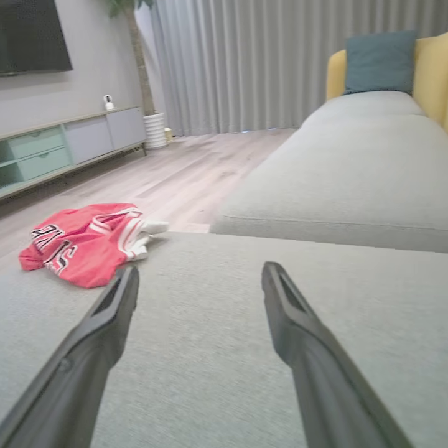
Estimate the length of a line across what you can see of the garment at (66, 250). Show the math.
True size ≈ 21.7 cm
Edge pixels: (19, 259), (152, 235)
Apparent size = sqrt((152 - 19)^2 + (259 - 235)^2) = 135 px
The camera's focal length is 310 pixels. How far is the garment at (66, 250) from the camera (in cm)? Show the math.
Distance = focal length * true size / apparent size = 310 * 21.7 / 135 = 49.8 cm
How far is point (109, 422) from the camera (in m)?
0.227
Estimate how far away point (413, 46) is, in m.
2.064
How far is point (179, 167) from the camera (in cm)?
256.9
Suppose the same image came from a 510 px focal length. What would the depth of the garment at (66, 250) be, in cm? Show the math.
Distance = focal length * true size / apparent size = 510 * 21.7 / 135 = 82.0 cm
